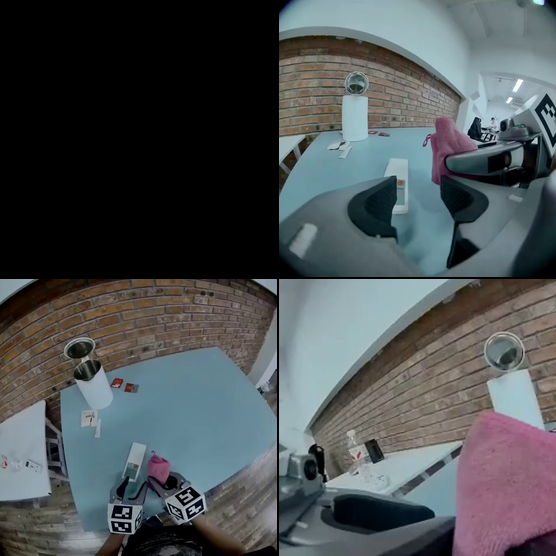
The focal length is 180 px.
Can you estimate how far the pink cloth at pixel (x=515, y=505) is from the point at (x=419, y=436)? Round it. approx. 105 cm
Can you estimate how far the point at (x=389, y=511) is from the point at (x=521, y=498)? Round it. approx. 14 cm
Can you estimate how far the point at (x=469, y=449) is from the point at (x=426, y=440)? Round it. approx. 98 cm
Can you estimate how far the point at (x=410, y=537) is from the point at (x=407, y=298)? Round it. approx. 94 cm
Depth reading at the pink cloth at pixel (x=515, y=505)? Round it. approx. 6 cm
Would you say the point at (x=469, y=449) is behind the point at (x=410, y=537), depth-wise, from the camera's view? yes
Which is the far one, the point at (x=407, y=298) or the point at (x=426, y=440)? the point at (x=426, y=440)
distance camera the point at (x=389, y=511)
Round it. approx. 17 cm
